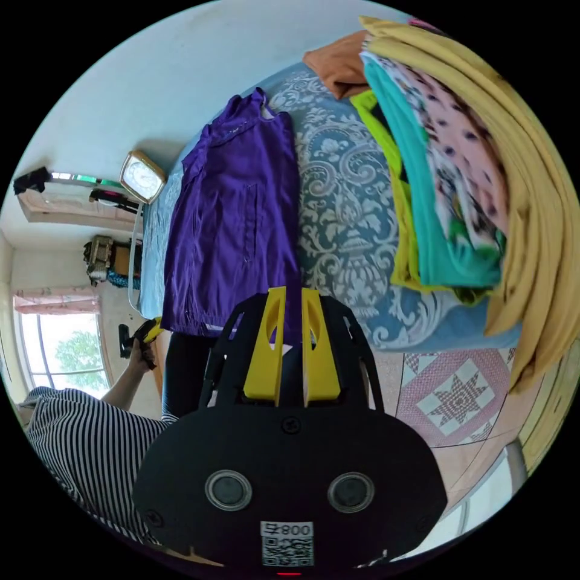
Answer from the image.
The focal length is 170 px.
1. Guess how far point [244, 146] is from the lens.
0.408 m.
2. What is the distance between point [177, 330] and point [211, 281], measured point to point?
0.349 m.
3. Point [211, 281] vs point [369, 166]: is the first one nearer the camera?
No.
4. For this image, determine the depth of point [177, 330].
0.624 m.
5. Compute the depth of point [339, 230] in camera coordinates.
0.284 m.
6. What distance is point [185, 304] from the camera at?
0.583 m.
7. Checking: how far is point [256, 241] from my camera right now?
0.386 m.
